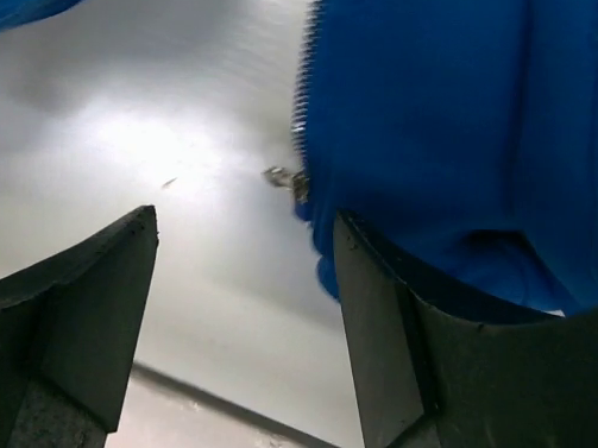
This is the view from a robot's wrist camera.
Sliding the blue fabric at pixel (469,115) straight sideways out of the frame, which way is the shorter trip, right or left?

right

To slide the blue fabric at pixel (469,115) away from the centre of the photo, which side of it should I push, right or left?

left

